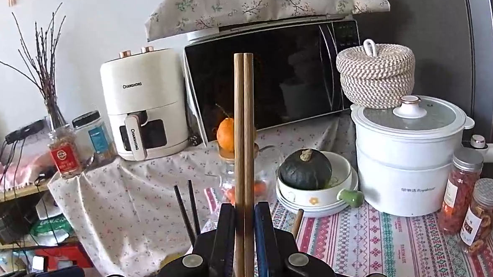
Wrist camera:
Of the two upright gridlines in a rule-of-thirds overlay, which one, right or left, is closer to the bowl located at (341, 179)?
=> Right.
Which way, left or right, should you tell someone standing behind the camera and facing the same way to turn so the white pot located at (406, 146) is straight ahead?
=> Right.
